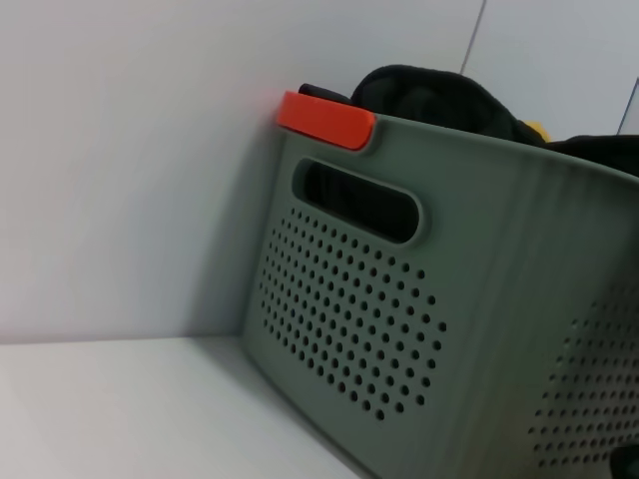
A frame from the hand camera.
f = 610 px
Of the surface at x=417, y=63 and the surface at x=56, y=57, the one sitting further away is the surface at x=417, y=63.
Of the surface at x=580, y=107 and the surface at x=88, y=317, the one sitting further away is the surface at x=580, y=107.
Of the surface at x=304, y=151 and the surface at x=625, y=100, the one sitting further away is the surface at x=625, y=100.
The camera is separated from the surface at x=442, y=244 by 340 millimetres.
